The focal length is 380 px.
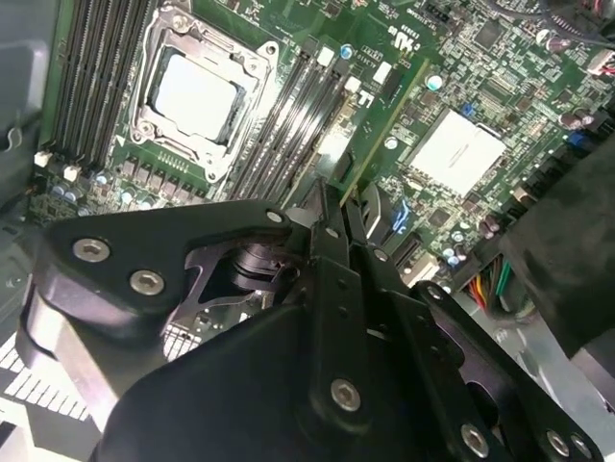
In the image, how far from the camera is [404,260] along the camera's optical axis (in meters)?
0.283

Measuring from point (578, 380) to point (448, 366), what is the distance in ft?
0.518

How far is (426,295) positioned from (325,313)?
50 mm

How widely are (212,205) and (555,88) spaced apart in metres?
0.221

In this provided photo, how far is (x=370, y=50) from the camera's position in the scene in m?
0.219

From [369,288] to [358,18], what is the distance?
167 millimetres

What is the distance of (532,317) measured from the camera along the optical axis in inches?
8.76

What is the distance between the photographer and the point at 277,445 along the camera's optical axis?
5.7 centimetres

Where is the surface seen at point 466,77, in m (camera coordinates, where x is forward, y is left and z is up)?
(0.222, -0.094, 0.089)

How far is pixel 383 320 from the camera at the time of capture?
100mm

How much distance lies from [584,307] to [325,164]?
0.164m

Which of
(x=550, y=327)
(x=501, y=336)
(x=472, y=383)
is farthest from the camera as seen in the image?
(x=501, y=336)

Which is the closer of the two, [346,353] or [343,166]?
[346,353]

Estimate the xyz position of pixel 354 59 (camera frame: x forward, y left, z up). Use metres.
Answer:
(0.222, -0.028, 0.099)

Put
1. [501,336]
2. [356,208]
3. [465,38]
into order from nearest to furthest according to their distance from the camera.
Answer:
1. [356,208]
2. [465,38]
3. [501,336]

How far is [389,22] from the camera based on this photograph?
0.690ft

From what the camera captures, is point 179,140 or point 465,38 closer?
point 465,38

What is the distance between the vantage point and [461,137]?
0.230 m

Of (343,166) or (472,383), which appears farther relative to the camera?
(343,166)

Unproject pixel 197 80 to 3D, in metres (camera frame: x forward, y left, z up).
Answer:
(0.228, 0.065, 0.089)

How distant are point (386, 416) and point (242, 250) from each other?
6.1 centimetres

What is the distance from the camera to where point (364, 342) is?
0.077 meters

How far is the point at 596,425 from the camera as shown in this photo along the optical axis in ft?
0.568
